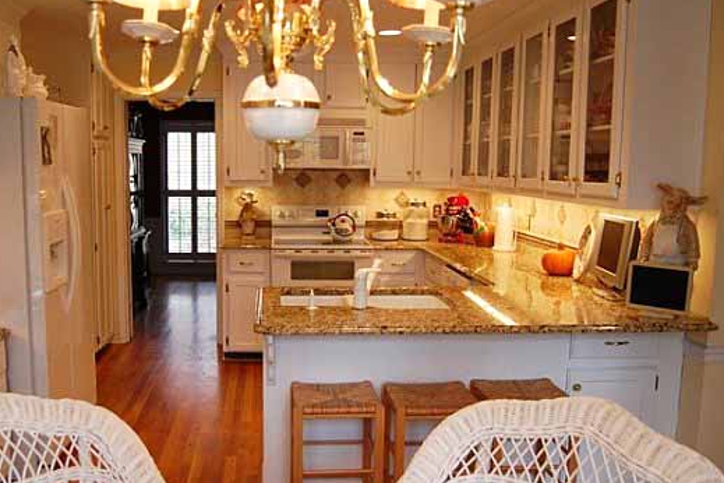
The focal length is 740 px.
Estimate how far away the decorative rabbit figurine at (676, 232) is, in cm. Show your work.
Opposite edges: (681, 187), (667, 266)
Actual span: about 34.2 cm
Apparent span = sqrt((681 - 667)^2 + (266 - 187)^2) = 80 px
Depth = focal length * actual span / apparent span = 740 * 34.2 / 80 = 316.4 cm
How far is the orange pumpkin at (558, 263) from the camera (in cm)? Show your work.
Opposite edges: (540, 261), (575, 261)
Actual span: about 19.6 cm
Apparent span = 575 - 540 = 35 px
Depth = focal length * actual span / apparent span = 740 * 19.6 / 35 = 414.4 cm
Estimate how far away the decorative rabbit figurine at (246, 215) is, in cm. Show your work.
Opposite edges: (249, 191), (246, 235)
Actual span: about 37.7 cm
Apparent span = sqrt((249 - 246)^2 + (235 - 191)^2) = 44 px
Depth = focal length * actual span / apparent span = 740 * 37.7 / 44 = 634.0 cm
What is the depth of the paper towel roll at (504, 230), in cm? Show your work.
Opposite edges: (506, 203), (504, 252)
Actual span: about 34.5 cm
Apparent span = sqrt((506 - 504)^2 + (252 - 203)^2) = 49 px
Depth = focal length * actual span / apparent span = 740 * 34.5 / 49 = 521.0 cm
